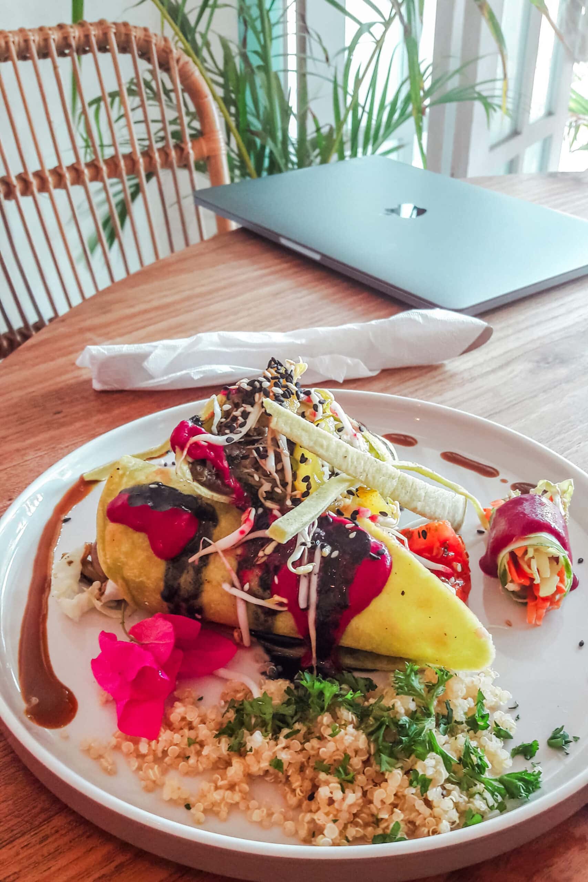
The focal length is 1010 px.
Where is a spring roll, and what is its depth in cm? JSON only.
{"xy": [533, 548], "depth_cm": 40.5}
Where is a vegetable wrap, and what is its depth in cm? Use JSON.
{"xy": [344, 594], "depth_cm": 39.4}
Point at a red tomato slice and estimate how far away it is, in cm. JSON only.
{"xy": [443, 553], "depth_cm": 42.5}
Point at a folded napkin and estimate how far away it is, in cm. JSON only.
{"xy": [295, 345], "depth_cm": 57.2}
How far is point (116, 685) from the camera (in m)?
0.372
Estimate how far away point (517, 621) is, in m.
0.403
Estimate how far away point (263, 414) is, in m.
0.428
